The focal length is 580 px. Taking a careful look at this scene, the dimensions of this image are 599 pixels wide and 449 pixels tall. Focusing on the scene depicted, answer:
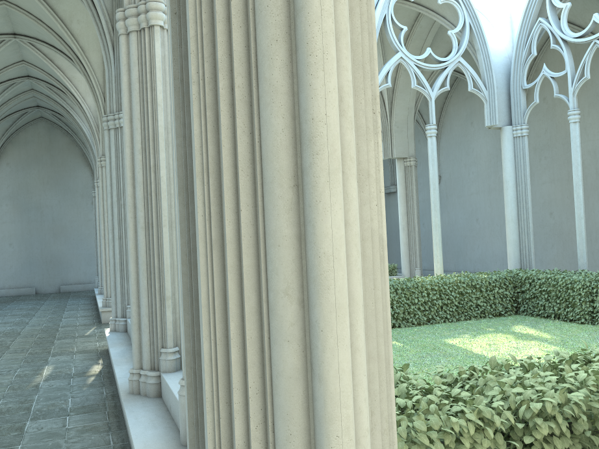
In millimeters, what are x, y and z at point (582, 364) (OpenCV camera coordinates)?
(1731, 855, 3543)

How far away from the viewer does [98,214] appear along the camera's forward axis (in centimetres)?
1849

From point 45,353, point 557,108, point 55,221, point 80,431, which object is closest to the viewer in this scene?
point 80,431

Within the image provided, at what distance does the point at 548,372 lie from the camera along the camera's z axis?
3310 millimetres

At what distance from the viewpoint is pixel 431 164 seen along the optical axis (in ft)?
39.9

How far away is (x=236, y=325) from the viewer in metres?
1.86

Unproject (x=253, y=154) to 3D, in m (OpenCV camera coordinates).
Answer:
(-0.15, -0.23, 1.88)

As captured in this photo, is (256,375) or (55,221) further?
(55,221)

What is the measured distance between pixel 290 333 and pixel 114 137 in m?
8.82

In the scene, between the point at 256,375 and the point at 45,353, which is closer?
the point at 256,375

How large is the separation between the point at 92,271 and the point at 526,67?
20.3 metres

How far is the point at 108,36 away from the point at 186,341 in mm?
8815

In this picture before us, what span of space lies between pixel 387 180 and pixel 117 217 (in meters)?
18.1

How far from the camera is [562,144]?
672 inches

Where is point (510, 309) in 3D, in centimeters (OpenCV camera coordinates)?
(416, 168, 1143)

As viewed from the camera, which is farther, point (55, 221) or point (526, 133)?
point (55, 221)

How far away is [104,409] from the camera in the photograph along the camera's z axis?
20.6 feet

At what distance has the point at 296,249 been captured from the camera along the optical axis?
1.81 meters

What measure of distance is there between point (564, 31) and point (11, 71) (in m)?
16.1

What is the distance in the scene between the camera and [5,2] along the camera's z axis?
13625 millimetres

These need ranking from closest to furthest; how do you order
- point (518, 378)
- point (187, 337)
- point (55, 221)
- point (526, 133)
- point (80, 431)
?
point (187, 337) < point (518, 378) < point (80, 431) < point (526, 133) < point (55, 221)

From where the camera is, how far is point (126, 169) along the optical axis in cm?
554

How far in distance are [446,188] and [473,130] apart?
2638mm
